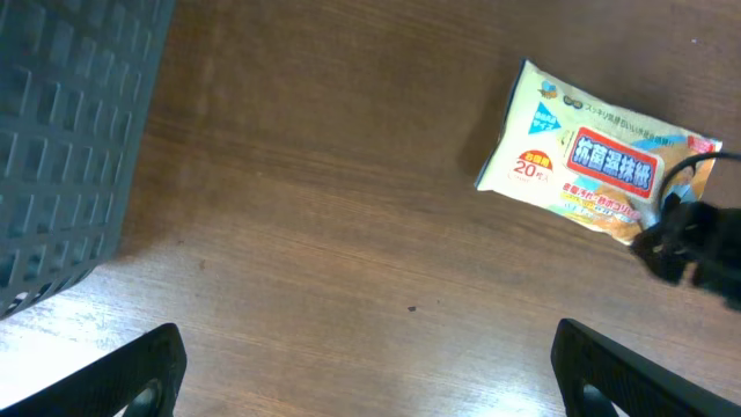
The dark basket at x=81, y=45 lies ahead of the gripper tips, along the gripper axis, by 19.7 cm.
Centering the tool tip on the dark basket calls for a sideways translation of 19.1 cm to the left.
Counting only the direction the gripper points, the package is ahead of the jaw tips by 27.0 cm.
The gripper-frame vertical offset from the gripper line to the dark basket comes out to 6.1 cm up.
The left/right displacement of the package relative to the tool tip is 20.2 cm to the right.
